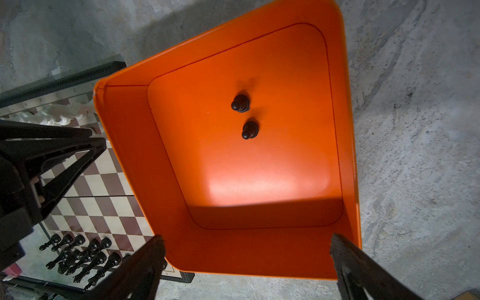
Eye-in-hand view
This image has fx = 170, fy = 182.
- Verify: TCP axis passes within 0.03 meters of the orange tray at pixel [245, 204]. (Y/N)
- N
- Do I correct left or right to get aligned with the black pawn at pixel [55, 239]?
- Left
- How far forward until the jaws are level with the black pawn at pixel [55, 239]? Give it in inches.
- About 5.5 inches
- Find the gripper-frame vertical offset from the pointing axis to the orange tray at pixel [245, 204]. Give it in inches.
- 2.2 inches down
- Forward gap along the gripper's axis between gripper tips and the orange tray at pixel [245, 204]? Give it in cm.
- About 8.7 centimeters
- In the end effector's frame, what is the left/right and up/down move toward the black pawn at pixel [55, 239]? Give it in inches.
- 13.2 inches left, 7.1 inches down
